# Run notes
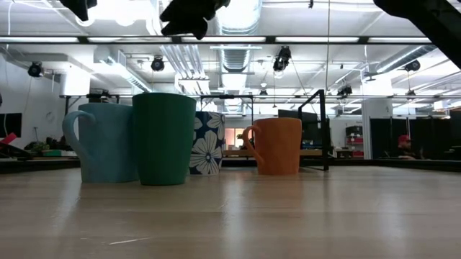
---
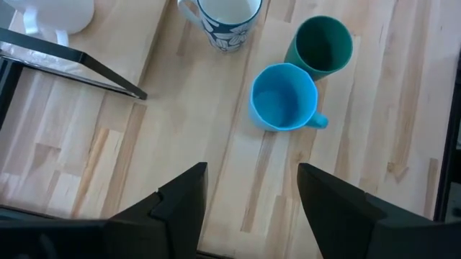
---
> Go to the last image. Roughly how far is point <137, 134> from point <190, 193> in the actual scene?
They're about 33.1 cm apart.
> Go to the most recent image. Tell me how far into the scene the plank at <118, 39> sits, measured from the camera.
Roughly 34.1 cm from the viewpoint.
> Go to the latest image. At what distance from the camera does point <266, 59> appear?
I'd say 40.0 cm.
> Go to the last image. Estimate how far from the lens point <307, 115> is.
Close to 30.6 cm.
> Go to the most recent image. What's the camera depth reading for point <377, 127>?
Looks like 40.2 cm.
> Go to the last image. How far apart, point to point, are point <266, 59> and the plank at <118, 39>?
Approximately 23.4 cm.
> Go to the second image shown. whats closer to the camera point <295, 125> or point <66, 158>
Point <295, 125> sits closer.
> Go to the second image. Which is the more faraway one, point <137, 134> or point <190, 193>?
That's point <137, 134>.
